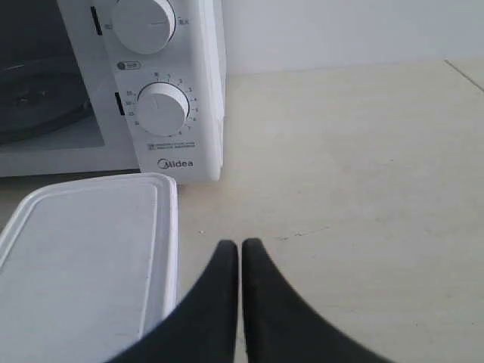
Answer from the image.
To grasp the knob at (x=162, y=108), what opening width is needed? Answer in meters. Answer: 0.045 meters
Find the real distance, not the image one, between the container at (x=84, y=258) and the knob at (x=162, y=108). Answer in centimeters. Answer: 13.6 centimeters
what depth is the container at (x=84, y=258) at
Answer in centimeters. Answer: 27.2 centimeters
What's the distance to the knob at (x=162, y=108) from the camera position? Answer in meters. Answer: 0.325 meters
